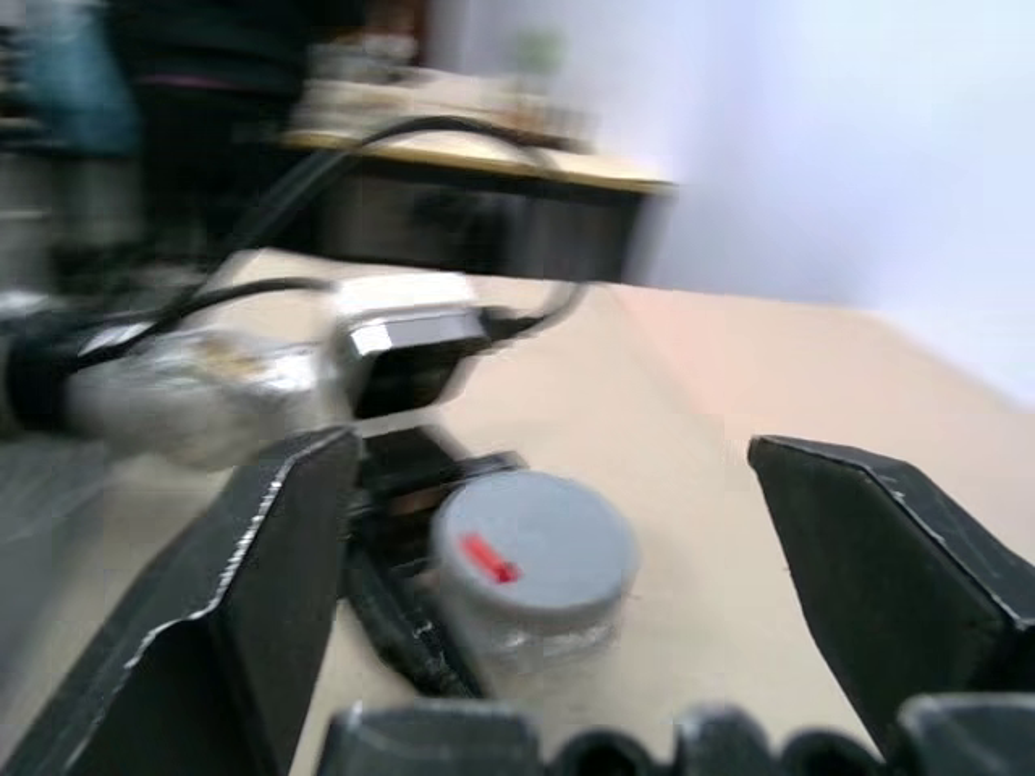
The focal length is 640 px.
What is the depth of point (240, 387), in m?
0.272
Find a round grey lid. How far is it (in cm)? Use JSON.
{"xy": [529, 542], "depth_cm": 21.1}
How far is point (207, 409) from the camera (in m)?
0.271
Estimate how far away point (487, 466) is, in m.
0.269
